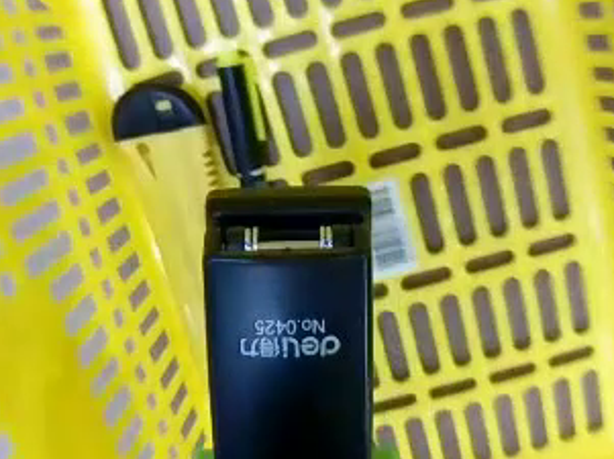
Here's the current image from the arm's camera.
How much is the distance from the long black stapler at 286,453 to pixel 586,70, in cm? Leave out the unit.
21.8
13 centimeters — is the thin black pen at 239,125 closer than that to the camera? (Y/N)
N
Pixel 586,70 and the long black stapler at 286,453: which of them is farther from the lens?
pixel 586,70
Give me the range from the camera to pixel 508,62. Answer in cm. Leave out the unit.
28.2
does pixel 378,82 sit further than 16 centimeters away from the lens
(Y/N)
Y
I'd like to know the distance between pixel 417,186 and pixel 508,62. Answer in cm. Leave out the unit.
6.3
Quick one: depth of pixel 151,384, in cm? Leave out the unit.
27.5
